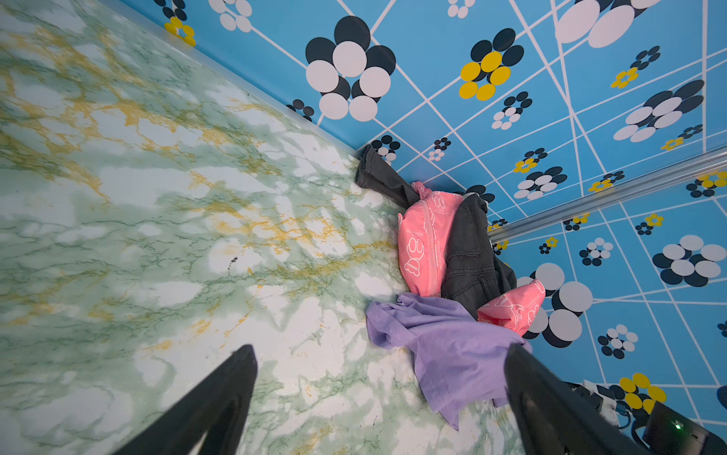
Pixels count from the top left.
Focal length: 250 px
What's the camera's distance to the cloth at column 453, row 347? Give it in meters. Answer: About 0.432 m from the camera.
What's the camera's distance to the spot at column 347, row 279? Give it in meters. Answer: About 0.418 m from the camera.
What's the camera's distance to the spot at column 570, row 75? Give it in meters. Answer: About 0.447 m from the camera.
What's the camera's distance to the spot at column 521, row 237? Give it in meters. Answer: About 0.882 m from the camera.
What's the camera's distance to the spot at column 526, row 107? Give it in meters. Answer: About 0.504 m from the camera.
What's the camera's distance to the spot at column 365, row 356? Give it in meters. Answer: About 0.391 m from the camera.
